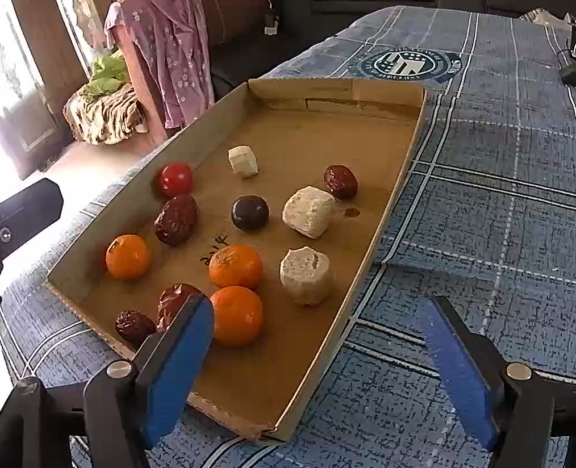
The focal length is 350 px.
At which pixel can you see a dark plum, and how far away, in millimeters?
(250, 213), 242 millimeters

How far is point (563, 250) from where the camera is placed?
178mm

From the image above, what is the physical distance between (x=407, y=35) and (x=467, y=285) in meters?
0.481

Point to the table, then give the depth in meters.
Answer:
(550, 247), 0.183 meters

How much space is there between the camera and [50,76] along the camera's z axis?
7.707 ft

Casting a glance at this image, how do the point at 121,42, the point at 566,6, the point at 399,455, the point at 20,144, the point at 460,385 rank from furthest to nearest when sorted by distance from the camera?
the point at 20,144 > the point at 121,42 > the point at 566,6 > the point at 399,455 > the point at 460,385

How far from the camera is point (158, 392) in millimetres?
72

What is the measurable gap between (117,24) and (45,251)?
1289 millimetres

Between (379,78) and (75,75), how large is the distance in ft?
10.634

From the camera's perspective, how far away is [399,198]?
0.245 m

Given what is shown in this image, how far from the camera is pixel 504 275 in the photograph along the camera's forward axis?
0.592ft

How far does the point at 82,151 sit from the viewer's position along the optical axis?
93.65 inches

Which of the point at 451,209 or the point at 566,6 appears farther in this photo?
the point at 566,6

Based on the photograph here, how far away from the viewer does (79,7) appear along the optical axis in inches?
89.86

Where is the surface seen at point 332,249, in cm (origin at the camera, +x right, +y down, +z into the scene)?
(2.8, 1.0, 22.5)

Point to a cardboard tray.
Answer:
(402, 167)

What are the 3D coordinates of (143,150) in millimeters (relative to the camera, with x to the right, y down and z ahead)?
(-843, -467, 1855)

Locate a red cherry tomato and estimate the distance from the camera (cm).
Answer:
(176, 179), 28.7 cm

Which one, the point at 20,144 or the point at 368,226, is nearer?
the point at 368,226

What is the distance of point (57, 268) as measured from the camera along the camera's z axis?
0.224 m

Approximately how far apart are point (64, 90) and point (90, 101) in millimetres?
1000
